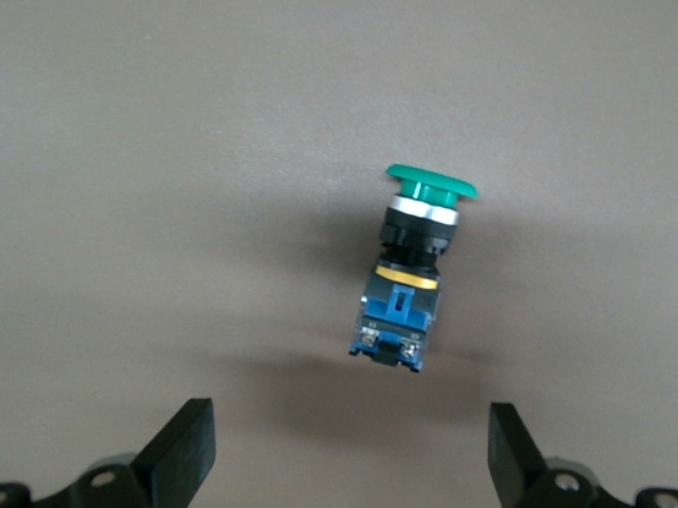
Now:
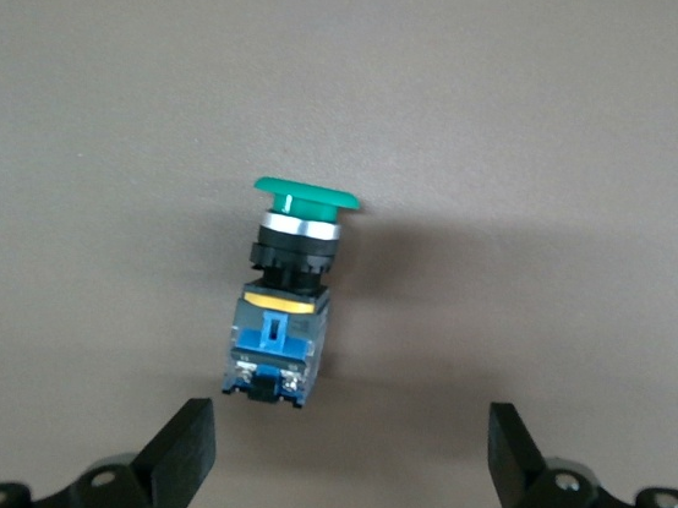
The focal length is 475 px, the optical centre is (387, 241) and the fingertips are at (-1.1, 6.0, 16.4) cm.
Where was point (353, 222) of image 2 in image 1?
[464, 209]
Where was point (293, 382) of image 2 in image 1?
[410, 349]
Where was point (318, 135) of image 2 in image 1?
[436, 128]
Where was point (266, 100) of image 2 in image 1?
[390, 93]
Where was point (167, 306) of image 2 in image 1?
[285, 274]
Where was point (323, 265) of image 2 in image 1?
[444, 247]
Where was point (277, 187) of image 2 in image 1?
[408, 174]
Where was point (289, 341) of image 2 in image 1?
[412, 312]
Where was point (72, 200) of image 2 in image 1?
[209, 172]
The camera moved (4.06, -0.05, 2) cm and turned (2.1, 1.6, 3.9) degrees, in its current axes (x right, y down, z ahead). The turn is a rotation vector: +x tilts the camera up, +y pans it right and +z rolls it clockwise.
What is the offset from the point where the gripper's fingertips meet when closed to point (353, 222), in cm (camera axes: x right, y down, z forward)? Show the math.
Match in image 1: (464, 209)
Lens distortion: small
Without the rotation = (464, 209) rotated by (-2.1, -1.6, -3.9) degrees = (449, 222)
Shift in x = 449 - 353 = 96 px
Pixels from centre = 449 - 387 = 62 px
Depth = (focal length × move right - pixels from centre × move ahead) / shift = (475 × 4.06 - 62 × 2) / 96 = (1928.5 - 124) / 96 = 1804.5 / 96 = 18.8 cm
Right of the camera = (x - centre x) × depth / focal length = (353 - 387) × 18.8 / 475 = -1.3 cm
Down from the camera = (y - centre y) × depth / focal length = (222 - 241) × 18.8 / 475 = -0.8 cm
Offset = (right, down, depth) - fingertips = (-1.3, -0.8, 18.8) - (-1.1, 6.0, 16.4) = (-0.2, -6.8, 2.4) cm
Between the fingers? no
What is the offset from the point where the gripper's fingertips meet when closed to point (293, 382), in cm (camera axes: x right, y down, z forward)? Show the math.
Match in image 1: (410, 349)
Lens distortion: small
Without the rotation = (410, 349) rotated by (-2.1, -1.6, -3.9) degrees = (405, 366)
Shift in x = 405 - 293 = 112 px
Pixels from centre = 405 - 387 = 18 px
Depth = (focal length × move right - pixels from centre × move ahead) / shift = (475 × 4.06 - 18 × 2) / 112 = (1928.5 - 36) / 112 = 1892.5 / 112 = 16.9 cm
Right of the camera = (x - centre x) × depth / focal length = (293 - 387) × 16.9 / 475 = -3.3 cm
Down from the camera = (y - centre y) × depth / focal length = (382 - 241) × 16.9 / 475 = 5.0 cm
Offset = (right, down, depth) - fingertips = (-3.3, 5.0, 16.9) - (-1.1, 6.0, 16.4) = (-2.2, -1.0, 0.5) cm
Between the fingers? maybe
